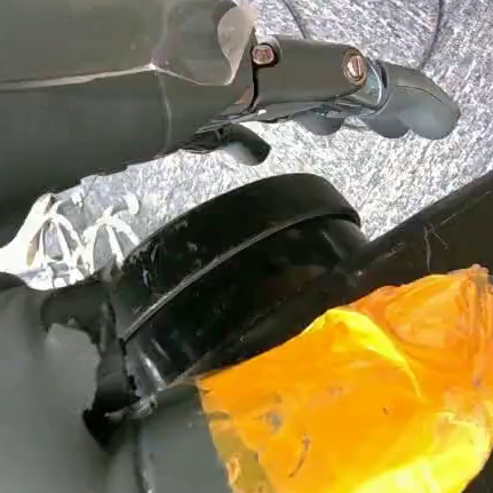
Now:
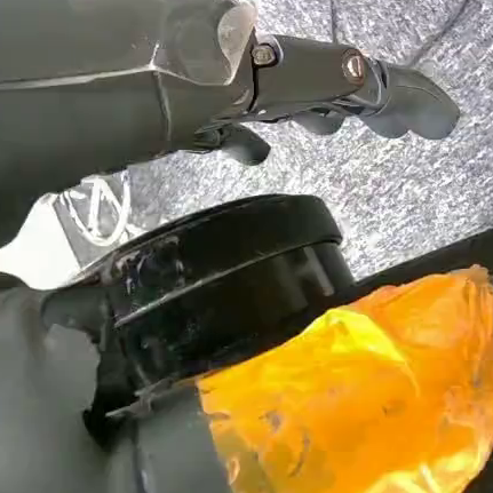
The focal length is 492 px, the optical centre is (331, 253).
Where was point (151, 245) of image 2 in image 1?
[162, 233]
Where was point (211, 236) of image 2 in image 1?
[219, 216]
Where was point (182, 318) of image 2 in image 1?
[204, 301]
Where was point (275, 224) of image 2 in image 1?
[283, 199]
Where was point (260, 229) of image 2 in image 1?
[269, 204]
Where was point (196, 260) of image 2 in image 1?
[209, 240]
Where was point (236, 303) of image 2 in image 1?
[257, 277]
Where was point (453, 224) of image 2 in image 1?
hidden
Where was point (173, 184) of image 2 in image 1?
hidden
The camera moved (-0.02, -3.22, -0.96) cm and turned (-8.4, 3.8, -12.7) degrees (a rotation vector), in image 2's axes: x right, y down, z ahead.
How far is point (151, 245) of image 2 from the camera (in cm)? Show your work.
Same point in image 1: (162, 233)
Lens distortion: small
Corrected for the turn = (162, 233) rotated by (8.4, -3.8, 12.7) degrees = (138, 116)
Parallax in y = 116 − 245 = -129 px
Pixels from centre = 116 − 253 = -137 px
Depth = (focal length × move down − pixels from centre × move ahead) / parallax = (492 × (-3.22) − (-137) × (-0.96)) / (-129) = (-1584.24 − 131.52) / (-129) = -1715.76 / (-129) = 13.3 cm
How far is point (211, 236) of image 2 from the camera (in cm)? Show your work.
Same point in image 1: (219, 216)
Lens distortion: small
Corrected for the turn = (219, 216) rotated by (8.4, -3.8, 12.7) degrees = (201, 113)
Parallax in y = 113 − 236 = -123 px
Pixels from centre = 113 − 253 = -140 px
Depth = (focal length × move down − pixels from centre × move ahead) / parallax = (492 × (-3.22) − (-140) × (-0.96)) / (-123) = (-1584.24 − 134.4) / (-123) = -1718.64 / (-123) = 14.0 cm
